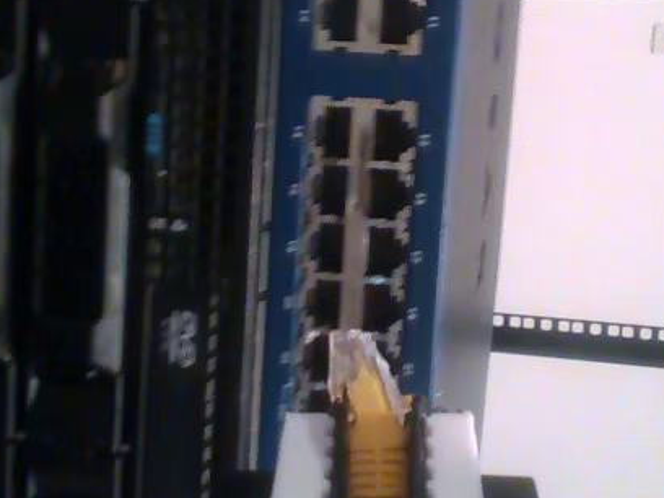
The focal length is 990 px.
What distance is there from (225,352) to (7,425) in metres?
0.059

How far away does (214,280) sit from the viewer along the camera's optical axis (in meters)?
0.237

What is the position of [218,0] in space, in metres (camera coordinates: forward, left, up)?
(0.227, 0.026, 0.057)

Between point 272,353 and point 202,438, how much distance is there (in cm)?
2.6

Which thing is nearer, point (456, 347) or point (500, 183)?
point (456, 347)

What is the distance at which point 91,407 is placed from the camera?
247mm

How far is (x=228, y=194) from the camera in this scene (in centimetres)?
23.4

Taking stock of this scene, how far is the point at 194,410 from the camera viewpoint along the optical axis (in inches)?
9.58

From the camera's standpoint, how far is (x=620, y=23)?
2767mm

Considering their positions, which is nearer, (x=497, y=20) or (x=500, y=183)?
(x=497, y=20)

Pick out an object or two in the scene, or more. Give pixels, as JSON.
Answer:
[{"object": "cable", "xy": [373, 461]}]

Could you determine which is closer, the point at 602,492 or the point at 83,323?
the point at 83,323

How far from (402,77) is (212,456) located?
102 millimetres

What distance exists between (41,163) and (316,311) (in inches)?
2.90

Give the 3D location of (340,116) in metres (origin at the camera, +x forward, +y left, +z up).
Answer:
(0.235, -0.002, 0.032)

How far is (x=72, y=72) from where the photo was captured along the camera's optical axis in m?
0.234

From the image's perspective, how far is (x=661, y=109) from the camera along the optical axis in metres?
2.569

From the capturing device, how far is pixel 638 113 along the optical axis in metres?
2.569
